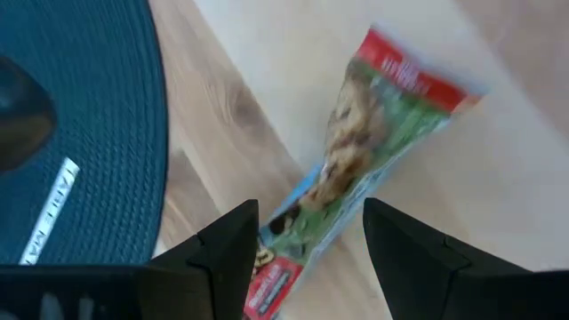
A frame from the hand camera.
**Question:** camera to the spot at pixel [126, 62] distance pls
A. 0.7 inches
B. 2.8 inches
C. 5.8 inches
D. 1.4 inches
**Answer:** C

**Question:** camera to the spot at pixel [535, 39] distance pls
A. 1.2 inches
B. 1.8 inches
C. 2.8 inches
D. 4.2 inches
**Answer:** D

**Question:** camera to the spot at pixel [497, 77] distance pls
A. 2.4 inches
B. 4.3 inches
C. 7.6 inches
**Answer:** B

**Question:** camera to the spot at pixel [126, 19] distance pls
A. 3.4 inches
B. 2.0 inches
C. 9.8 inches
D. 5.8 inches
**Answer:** D

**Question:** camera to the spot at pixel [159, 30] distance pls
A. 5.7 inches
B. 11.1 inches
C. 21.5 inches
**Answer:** A

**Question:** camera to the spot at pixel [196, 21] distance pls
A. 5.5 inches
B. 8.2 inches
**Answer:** A

